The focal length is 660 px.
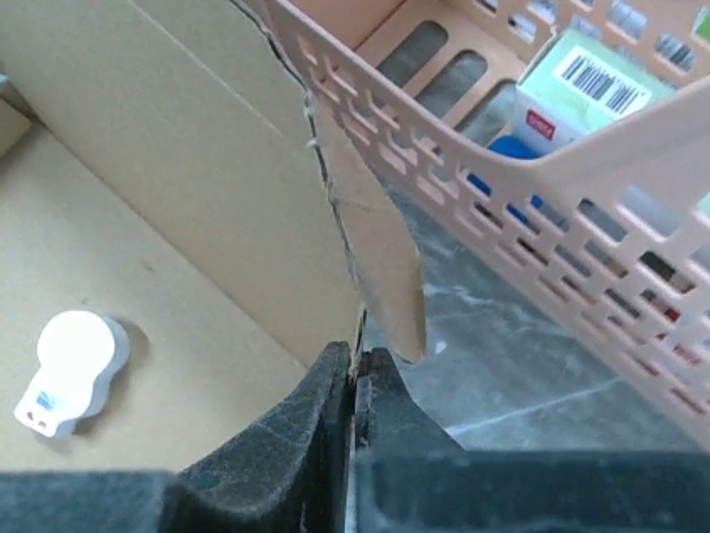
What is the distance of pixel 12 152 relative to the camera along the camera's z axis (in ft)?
1.01

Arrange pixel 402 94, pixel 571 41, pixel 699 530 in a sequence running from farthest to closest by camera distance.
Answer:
pixel 571 41, pixel 402 94, pixel 699 530

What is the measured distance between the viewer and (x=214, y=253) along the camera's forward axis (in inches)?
9.94

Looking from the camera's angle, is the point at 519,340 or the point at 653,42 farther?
the point at 519,340

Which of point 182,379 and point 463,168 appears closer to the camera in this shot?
point 463,168

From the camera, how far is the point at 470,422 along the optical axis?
26.4cm

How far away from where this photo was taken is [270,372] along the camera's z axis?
275mm

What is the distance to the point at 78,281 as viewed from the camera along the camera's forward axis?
293 mm

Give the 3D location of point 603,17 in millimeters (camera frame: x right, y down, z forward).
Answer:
(88, -89, 232)

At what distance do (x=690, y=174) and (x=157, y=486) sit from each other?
0.384ft

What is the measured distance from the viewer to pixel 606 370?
0.26 metres

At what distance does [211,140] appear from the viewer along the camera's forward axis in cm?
17.7

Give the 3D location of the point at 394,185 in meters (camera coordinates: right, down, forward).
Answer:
(0.018, -0.036, 0.293)

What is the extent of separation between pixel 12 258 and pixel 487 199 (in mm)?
211

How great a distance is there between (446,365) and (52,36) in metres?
0.18

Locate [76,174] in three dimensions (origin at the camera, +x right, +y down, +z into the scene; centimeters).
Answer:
(-12.5, -4.1, 30.2)

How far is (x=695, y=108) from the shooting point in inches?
4.17

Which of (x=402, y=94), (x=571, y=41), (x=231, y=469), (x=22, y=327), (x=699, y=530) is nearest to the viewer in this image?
(x=699, y=530)

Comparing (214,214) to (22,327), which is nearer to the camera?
(214,214)

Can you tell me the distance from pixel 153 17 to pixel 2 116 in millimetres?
180

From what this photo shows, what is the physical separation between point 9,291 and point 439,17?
0.754 ft

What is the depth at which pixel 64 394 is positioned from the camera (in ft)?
0.88

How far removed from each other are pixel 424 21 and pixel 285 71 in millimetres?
203
